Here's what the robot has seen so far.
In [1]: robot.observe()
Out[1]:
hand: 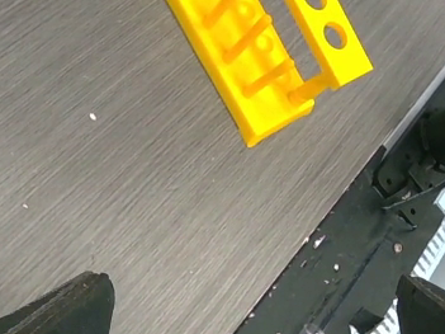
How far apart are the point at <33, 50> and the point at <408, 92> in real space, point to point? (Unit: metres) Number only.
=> 0.366
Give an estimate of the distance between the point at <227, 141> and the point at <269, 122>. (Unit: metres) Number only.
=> 0.039
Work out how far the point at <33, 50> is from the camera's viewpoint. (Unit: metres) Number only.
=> 0.371
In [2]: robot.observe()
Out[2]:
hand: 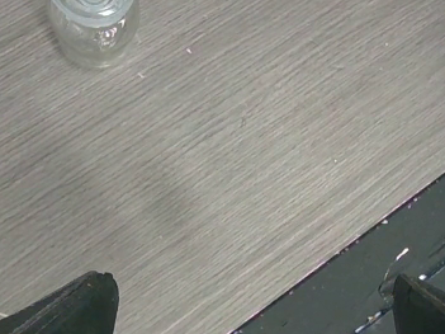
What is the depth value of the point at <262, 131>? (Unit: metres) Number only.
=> 0.341
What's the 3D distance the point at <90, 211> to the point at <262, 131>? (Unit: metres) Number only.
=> 0.124
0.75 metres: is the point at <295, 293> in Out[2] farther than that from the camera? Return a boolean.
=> False
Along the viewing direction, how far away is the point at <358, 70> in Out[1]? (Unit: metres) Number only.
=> 0.372
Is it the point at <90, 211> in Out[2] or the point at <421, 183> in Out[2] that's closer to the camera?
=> point at <90, 211> in Out[2]
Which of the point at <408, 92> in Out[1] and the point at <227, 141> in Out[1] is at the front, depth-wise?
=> point at <227, 141> in Out[1]
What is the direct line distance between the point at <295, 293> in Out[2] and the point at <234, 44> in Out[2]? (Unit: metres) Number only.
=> 0.175
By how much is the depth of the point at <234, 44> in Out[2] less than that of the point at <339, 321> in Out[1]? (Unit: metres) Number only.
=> 0.080
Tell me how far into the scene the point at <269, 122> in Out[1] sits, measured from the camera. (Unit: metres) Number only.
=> 0.422
